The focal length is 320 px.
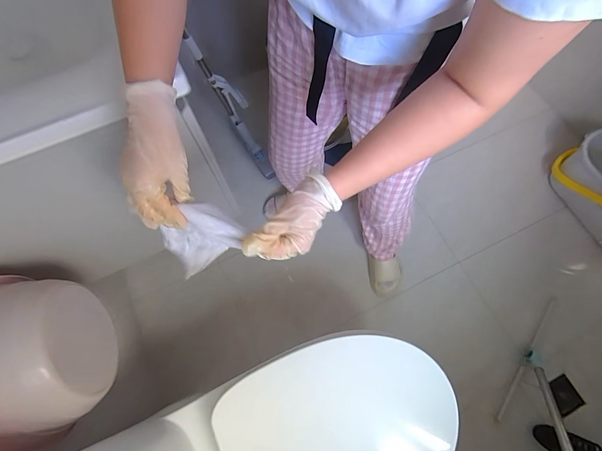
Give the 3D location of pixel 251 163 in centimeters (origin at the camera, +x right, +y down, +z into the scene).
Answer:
(-20.0, -25.5, 128.6)

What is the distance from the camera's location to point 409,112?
1.140 feet

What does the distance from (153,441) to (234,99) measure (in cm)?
94.5

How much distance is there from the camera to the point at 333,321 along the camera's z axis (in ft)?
3.550

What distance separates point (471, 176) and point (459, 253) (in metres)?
0.359

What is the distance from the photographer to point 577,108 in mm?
1359

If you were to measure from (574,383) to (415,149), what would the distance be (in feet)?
3.996

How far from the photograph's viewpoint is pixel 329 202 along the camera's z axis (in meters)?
0.388

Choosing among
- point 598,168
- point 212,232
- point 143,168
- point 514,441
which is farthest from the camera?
point 598,168

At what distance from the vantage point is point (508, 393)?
3.390 feet

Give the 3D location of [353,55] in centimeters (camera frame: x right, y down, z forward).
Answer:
(7.1, -23.1, 42.8)

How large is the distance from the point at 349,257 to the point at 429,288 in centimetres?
34.2

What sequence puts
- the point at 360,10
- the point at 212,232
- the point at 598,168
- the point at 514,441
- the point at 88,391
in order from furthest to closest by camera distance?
1. the point at 598,168
2. the point at 514,441
3. the point at 88,391
4. the point at 212,232
5. the point at 360,10

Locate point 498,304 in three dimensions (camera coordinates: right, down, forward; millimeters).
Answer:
(738, 296, 1174)

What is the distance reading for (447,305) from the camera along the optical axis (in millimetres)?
1191

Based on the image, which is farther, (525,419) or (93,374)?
(525,419)

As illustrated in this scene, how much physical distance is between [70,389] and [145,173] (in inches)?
15.60

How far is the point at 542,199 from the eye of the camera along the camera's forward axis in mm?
1304

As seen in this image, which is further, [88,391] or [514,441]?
[514,441]

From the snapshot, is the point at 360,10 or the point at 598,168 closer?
the point at 360,10

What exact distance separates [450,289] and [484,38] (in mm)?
1106

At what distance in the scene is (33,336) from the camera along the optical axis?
0.478 m

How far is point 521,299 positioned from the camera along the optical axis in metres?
1.180
